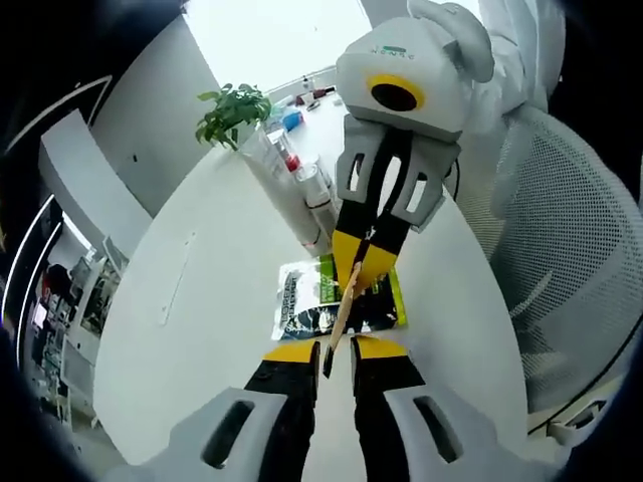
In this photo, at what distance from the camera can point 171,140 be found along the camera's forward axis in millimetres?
2027

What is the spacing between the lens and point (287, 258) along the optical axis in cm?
32.6

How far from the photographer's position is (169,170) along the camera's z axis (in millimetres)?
2319

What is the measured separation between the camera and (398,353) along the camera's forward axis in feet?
0.267

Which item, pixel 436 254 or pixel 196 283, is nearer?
pixel 436 254

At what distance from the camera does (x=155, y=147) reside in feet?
6.615

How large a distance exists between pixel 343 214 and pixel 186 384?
1.154 ft

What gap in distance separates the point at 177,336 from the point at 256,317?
0.196 meters

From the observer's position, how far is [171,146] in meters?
2.083

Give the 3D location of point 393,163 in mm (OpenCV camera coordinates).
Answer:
(135, -156, 393)

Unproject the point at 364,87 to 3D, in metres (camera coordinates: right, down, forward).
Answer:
(0.019, -0.075, 0.084)

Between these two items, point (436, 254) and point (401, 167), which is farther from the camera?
point (436, 254)

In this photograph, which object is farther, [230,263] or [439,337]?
[230,263]

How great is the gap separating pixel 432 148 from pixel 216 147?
160.3 cm

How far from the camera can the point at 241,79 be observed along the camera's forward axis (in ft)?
5.636

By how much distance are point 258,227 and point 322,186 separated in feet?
0.718

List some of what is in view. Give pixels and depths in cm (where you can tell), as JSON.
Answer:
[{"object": "white bench", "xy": [201, 301], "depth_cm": 33.2}, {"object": "green-and-black sachet", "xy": [337, 301]}, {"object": "potted plant", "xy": [233, 112], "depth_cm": 73.3}]

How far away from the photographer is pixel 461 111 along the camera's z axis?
73 mm
